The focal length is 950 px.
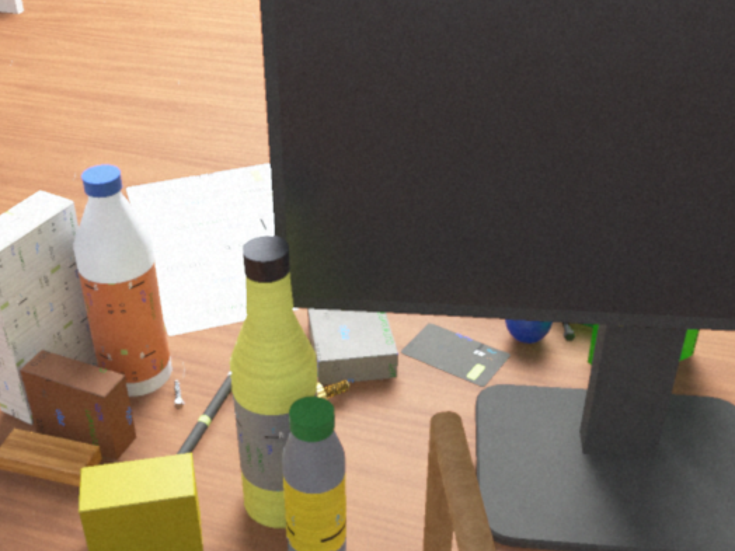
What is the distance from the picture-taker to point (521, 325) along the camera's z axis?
2.829ft

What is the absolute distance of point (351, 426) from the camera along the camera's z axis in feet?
2.607

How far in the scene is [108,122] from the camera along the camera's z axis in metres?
1.267

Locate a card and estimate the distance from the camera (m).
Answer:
(456,354), 0.872 m

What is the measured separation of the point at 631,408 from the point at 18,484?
479mm

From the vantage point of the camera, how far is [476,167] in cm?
60.9

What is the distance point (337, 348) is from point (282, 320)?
22.4cm

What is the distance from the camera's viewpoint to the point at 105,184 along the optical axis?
0.720 metres

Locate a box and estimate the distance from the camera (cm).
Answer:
(352,345), 83.8 cm

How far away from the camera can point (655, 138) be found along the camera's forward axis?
0.588 meters

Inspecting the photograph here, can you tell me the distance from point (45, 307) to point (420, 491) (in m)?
0.337

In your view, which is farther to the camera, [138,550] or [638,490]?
[638,490]

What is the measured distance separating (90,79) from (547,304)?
3.119ft

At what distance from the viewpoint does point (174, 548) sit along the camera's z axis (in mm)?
674

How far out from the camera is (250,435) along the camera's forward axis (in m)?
0.658

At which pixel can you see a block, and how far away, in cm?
(46, 456), 73.9 cm

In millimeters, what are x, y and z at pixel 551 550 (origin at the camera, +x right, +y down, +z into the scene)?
(132, 197, 691)

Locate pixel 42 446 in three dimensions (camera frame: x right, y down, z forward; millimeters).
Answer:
(-261, 138, 748)
